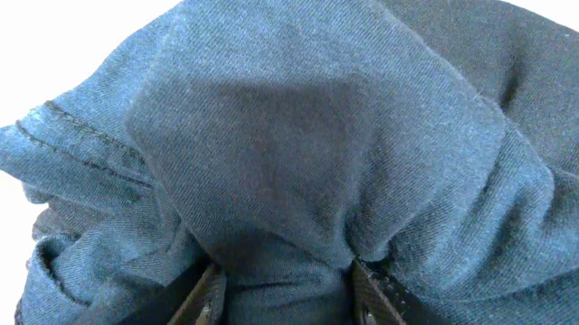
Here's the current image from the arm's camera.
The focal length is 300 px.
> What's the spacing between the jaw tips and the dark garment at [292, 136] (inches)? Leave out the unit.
1.8
